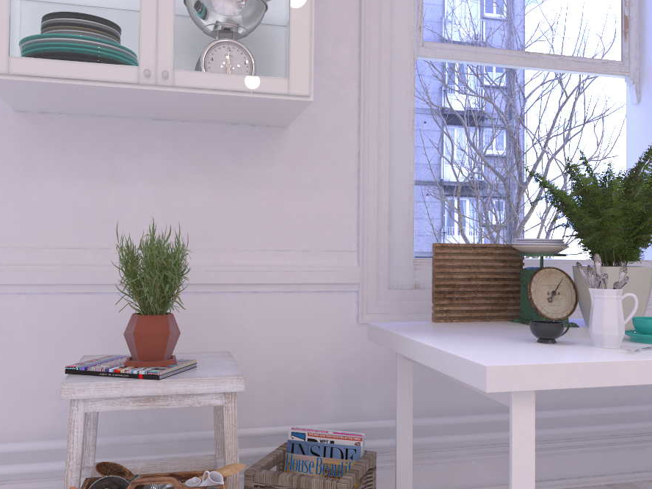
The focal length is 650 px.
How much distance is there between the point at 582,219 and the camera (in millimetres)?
1747

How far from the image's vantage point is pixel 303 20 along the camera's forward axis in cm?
175

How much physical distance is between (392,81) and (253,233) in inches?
28.6

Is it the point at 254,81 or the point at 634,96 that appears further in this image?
the point at 634,96

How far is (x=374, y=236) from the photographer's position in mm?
2203

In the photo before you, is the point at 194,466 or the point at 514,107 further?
the point at 514,107

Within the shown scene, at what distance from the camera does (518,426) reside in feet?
4.11

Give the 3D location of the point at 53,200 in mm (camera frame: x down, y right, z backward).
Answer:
(-131, -818, -1972)

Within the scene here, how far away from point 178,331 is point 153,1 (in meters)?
0.84

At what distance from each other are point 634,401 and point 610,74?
50.8 inches

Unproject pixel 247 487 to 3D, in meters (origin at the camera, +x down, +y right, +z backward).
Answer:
(0.61, -0.20, -1.66)

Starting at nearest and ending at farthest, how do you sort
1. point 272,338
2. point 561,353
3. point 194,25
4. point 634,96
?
point 561,353 → point 194,25 → point 272,338 → point 634,96

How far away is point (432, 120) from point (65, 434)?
15.0 feet

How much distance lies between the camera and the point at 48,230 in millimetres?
1969

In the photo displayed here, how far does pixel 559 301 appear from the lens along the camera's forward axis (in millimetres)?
1853

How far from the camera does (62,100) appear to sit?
1.81 metres

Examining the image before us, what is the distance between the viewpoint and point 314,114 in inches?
85.2

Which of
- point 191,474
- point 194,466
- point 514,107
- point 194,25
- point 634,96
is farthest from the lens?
point 514,107

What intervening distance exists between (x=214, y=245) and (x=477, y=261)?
83cm

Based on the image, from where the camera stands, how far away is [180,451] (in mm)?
2054

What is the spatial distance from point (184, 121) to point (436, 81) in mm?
4213

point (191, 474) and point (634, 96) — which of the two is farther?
point (634, 96)

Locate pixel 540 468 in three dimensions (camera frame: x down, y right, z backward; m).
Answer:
(0.80, 0.77, -2.33)
